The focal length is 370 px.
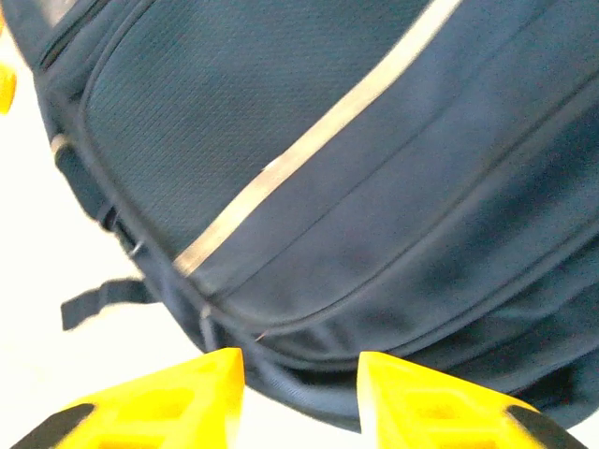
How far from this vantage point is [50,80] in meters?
0.204

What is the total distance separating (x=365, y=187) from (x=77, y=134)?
14.4 cm

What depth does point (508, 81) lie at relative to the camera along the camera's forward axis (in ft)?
0.368

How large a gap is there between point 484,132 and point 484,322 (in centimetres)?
7.3

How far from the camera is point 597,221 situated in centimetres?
11.6

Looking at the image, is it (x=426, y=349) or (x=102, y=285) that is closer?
(x=426, y=349)

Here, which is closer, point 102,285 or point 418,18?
point 418,18

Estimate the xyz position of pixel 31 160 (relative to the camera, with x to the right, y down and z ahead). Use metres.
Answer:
(-0.269, -0.067, 0.365)

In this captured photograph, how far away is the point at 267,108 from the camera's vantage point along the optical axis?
144mm

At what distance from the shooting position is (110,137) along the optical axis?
169 mm

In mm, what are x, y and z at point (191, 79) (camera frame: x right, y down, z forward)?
(-46, -64, 158)

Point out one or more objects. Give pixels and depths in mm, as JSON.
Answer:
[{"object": "strap", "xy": [103, 299], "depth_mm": 303}]

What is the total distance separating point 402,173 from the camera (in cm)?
12.4

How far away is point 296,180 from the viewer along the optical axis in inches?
5.43

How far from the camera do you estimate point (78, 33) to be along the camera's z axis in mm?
201

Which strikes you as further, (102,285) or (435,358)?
(102,285)

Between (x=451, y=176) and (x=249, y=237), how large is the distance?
76 mm

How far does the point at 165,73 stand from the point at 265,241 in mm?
90
